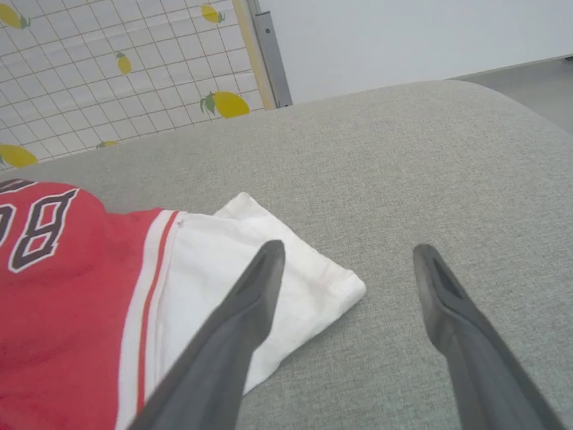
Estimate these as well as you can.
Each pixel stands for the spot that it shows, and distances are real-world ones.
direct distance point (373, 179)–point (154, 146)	0.258 m
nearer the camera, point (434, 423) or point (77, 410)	point (434, 423)
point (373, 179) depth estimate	0.248 m
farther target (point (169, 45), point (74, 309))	point (169, 45)
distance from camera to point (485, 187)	0.222 m
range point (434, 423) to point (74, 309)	0.198 m
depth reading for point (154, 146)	0.388 m
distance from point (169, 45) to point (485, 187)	0.805 m
